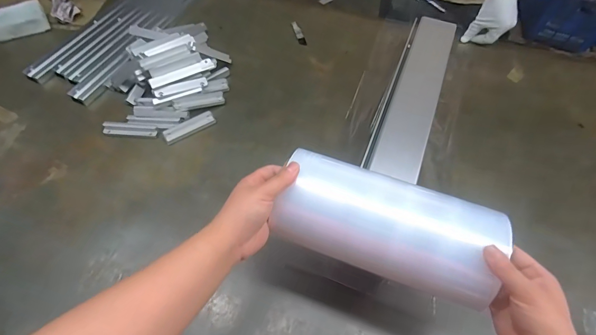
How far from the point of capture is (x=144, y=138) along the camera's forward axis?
2.111ft

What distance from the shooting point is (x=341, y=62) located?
0.769 meters

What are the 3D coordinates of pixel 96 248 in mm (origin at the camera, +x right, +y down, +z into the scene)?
(-313, 126, 533)

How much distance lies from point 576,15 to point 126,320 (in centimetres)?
226.9

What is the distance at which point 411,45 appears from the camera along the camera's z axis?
685 millimetres

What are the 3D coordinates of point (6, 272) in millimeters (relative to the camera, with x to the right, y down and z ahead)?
(-433, 157, 509)

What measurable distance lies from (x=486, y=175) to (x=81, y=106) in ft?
2.590

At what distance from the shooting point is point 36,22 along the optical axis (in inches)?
31.33

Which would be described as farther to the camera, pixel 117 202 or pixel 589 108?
pixel 589 108

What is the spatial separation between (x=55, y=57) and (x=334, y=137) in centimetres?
61.1

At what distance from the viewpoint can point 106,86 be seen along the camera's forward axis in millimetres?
709

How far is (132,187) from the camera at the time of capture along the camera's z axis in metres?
0.593

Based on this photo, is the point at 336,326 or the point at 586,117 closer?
the point at 336,326

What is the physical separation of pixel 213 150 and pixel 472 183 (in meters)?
0.469

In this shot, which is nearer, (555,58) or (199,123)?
(199,123)

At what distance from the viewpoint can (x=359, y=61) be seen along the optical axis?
77.2 centimetres

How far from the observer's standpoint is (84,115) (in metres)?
0.674

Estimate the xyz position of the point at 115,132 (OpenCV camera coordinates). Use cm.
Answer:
(-34.6, -6.6, 65.0)

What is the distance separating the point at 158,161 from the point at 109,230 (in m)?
0.140

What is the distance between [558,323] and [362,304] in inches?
9.59

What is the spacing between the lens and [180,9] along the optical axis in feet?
2.808

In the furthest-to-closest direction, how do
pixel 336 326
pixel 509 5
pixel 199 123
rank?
1. pixel 509 5
2. pixel 199 123
3. pixel 336 326

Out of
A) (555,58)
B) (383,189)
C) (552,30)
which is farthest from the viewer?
(552,30)
